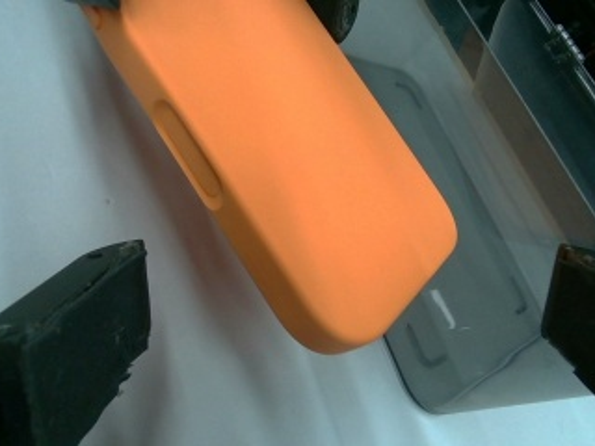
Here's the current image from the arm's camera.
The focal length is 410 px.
From the camera's point of view, which is nearer: the point at (571, 101) or the point at (454, 359)?
=> point at (454, 359)
Pick the nearer of the point at (270, 409) and the point at (454, 212).
=> point at (270, 409)
closest to cam between the point at (274, 80) and the point at (404, 36)?
=> point at (274, 80)
Estimate depth: the point at (298, 140). In cm, please. Leave out the unit.
=> 9.4
Let me check the distance from the point at (404, 36) to the point at (454, 359). In cm, please. Leave out the unit.
=> 23.3
